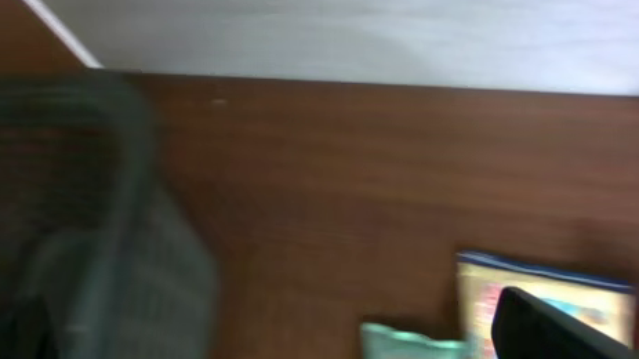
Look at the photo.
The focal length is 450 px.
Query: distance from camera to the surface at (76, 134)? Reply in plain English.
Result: About 30.3 centimeters.
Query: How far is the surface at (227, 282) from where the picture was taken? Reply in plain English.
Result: 49.6 centimeters or so.
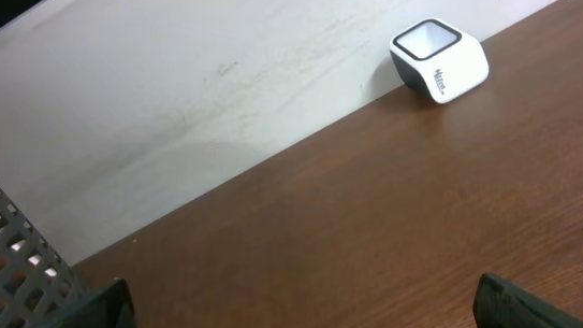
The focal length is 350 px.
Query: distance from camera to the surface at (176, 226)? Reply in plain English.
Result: About 61.3 centimeters.
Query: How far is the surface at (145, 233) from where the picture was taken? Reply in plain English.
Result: 65.5 centimeters or so.
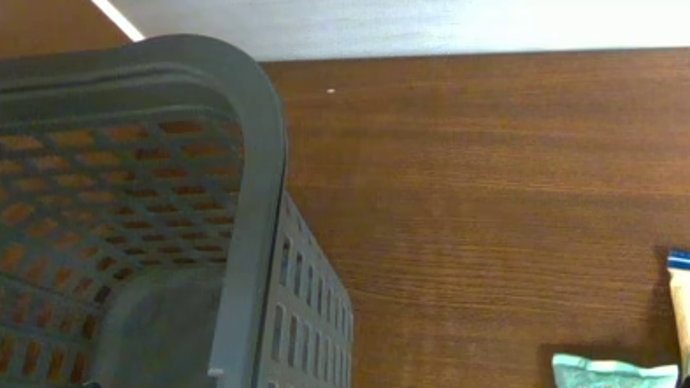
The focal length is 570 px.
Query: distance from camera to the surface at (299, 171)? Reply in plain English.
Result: About 57.6 centimeters.
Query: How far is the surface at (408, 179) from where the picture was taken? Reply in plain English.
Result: 53.4 centimeters or so.
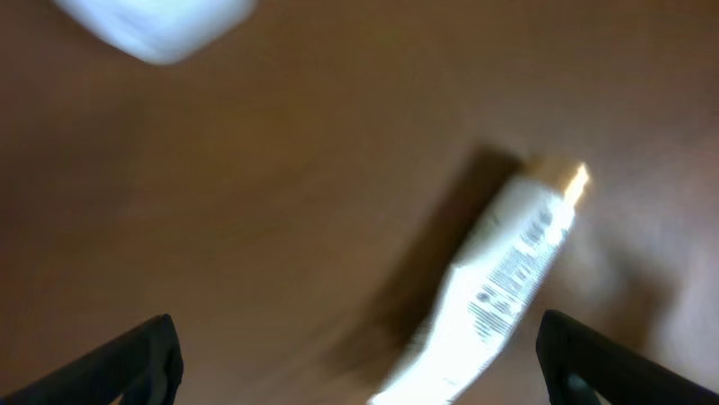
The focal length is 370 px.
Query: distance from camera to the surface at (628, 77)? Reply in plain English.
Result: About 25.8 centimeters.
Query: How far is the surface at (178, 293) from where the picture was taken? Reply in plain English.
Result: 22.8 centimeters or so.
